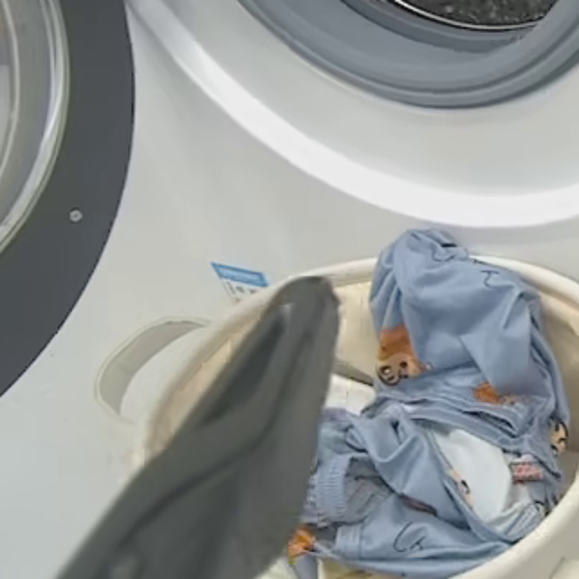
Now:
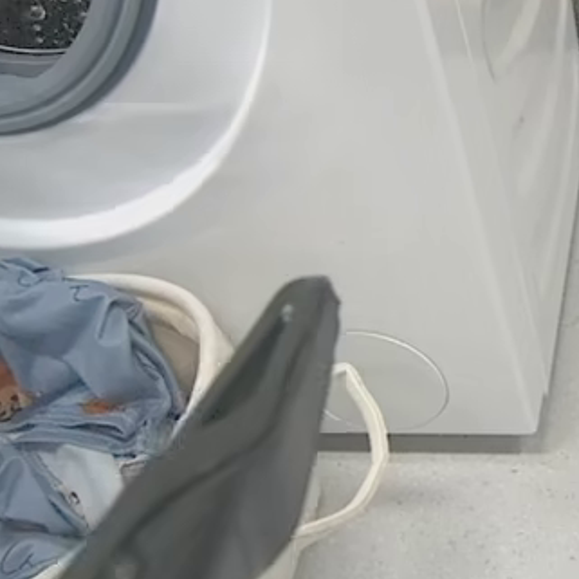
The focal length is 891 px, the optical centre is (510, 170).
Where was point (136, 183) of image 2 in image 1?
[560, 171]
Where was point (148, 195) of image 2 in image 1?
[571, 186]
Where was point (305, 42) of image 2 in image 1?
out of view
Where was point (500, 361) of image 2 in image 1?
out of view
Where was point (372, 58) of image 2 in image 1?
out of view
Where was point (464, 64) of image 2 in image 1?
out of view
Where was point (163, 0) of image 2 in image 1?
out of view
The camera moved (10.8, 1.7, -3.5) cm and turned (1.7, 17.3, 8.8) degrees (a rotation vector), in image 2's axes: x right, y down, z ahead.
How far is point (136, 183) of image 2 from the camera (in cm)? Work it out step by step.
Same point in image 1: (560, 171)
Lens distortion: small
Without the rotation = (560, 171) rotated by (-1.7, -17.3, -8.8) degrees = (289, 211)
Shift in x = 289 - 136 = 153 px
Pixels from centre = 289 - 510 = -221 px
Depth = (focal length * move right - pixels from centre * move ahead) / shift = (891 * 10.8 - (-221) * (-3.5)) / 153 = (9622.8 - 773.5) / 153 = 8849.3 / 153 = 57.8 cm
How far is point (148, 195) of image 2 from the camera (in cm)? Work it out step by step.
Same point in image 1: (571, 186)
Lens distortion: small
Without the rotation = (571, 186) rotated by (-1.7, -17.3, -8.8) degrees = (303, 225)
Shift in x = 303 - 148 = 155 px
Pixels from centre = 303 - 510 = -207 px
Depth = (focal length * move right - pixels from centre * move ahead) / shift = (891 * 10.8 - (-207) * (-3.5)) / 155 = (9622.8 - 724.5) / 155 = 8898.3 / 155 = 57.4 cm
